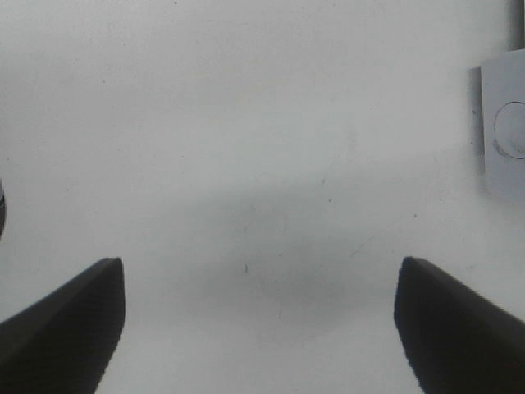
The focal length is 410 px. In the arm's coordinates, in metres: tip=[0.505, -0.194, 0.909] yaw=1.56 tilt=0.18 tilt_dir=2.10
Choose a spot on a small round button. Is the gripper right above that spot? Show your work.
Small round button: pixel (509, 125)
Where the gripper would land: (219, 164)
Gap right in the image ≈ 0.181 m
Gap up in the image ≈ 0.028 m
Image right, in the arm's axes = (cos(yaw), sin(yaw)) = (cos(1.56), sin(1.56)) = (0.011, 1.000)
Image up, in the arm's axes = (-sin(yaw), cos(yaw)) = (-1.000, 0.011)
Move = gap right × image right + gap up × image up = 0.181 × (0.011, 1.000) + 0.028 × (-1.000, 0.011) = (-0.026, 0.181) m
Goal = tip + move = (0.505, -0.194) + (-0.026, 0.181) = (0.479, -0.013) m
Length of the move = √((-0.026)² + 0.181²) = 0.183 m
Lined up (within 0.02 m)? 0.183 ≥ 0.02, so no
